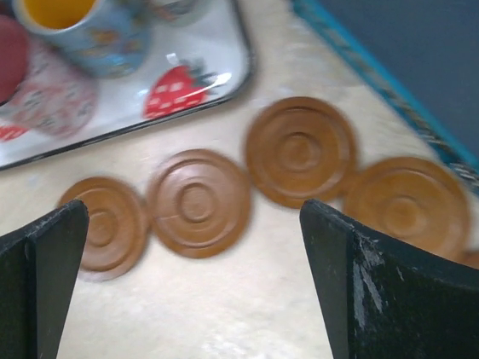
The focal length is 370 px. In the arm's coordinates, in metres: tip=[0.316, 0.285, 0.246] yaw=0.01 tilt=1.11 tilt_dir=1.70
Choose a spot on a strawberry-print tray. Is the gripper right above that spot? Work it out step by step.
Strawberry-print tray: pixel (194, 72)
Spot straight below the gripper: (250, 227)
Error right in the image: about -0.052 m
Error up in the image: about 0.164 m
Image right, in the arm's axes = (cos(yaw), sin(yaw)) = (cos(0.01), sin(0.01)) = (1.000, 0.010)
Image up, in the arm's axes = (-sin(yaw), cos(yaw)) = (-0.010, 1.000)
Move = error right * image right + error up * image up = -0.052 * (1.000, 0.010) + 0.164 * (-0.010, 1.000) = (-0.054, 0.163) m
Target = tip + move = (0.316, 0.285) + (-0.054, 0.163) = (0.262, 0.448) m
Length of the move = sqrt((-0.054)^2 + 0.163^2) = 0.172 m
Lined up (within 0.02 m)? 0.172 >= 0.02, so no
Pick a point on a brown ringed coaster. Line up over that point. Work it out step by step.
Brown ringed coaster: pixel (117, 240)
Spot straight below the gripper: (250, 227)
Error right in the image: about -0.138 m
Error up in the image: about -0.012 m
Image right, in the arm's axes = (cos(yaw), sin(yaw)) = (cos(0.01), sin(0.01)) = (1.000, 0.010)
Image up, in the arm's axes = (-sin(yaw), cos(yaw)) = (-0.010, 1.000)
Move = error right * image right + error up * image up = -0.138 * (1.000, 0.010) + (-0.012) * (-0.010, 1.000) = (-0.138, -0.013) m
Target = tip + move = (0.316, 0.285) + (-0.138, -0.013) = (0.178, 0.272) m
Length of the move = sqrt((-0.138)^2 + (-0.013)^2) = 0.139 m
Lined up before the move (within 0.02 m)? 0.139 >= 0.02, so no
